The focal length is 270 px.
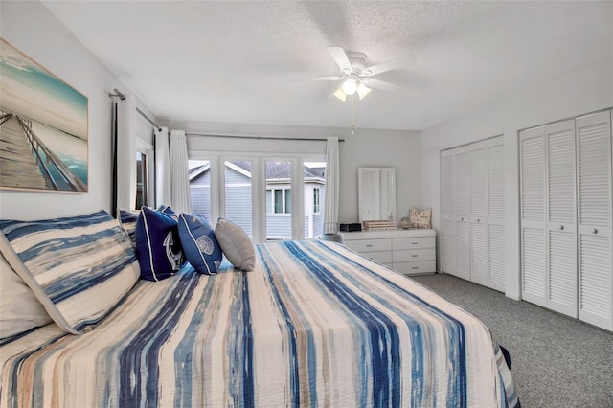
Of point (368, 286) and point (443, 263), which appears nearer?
point (368, 286)

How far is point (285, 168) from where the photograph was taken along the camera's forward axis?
4316 millimetres

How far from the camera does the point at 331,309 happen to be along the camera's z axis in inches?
45.3

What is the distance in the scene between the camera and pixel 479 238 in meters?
3.68

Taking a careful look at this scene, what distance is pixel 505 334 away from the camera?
2.35 meters

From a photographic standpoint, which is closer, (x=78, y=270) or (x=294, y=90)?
(x=78, y=270)

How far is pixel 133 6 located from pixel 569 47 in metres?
3.07

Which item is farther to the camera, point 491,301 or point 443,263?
point 443,263

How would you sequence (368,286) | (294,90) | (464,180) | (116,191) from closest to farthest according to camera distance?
1. (368,286)
2. (116,191)
3. (294,90)
4. (464,180)

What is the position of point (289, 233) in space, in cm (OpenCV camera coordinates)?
(-27, 46, 434)

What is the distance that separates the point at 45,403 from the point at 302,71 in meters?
2.50

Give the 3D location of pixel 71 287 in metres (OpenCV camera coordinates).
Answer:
(-0.88, 0.32, 1.03)

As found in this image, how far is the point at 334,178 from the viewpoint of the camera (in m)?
4.28

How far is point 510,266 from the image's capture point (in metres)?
3.21

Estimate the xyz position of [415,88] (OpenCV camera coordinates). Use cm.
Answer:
(114, -121, 287)

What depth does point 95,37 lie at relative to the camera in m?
1.90

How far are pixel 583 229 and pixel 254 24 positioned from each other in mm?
3290

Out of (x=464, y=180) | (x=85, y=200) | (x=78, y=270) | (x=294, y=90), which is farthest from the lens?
(x=464, y=180)

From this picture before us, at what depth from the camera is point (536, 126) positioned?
9.53 ft

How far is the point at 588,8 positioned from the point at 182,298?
2.87 meters

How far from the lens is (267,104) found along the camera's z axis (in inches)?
130

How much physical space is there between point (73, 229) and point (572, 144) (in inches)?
154

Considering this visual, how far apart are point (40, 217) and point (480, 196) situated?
4.35 metres
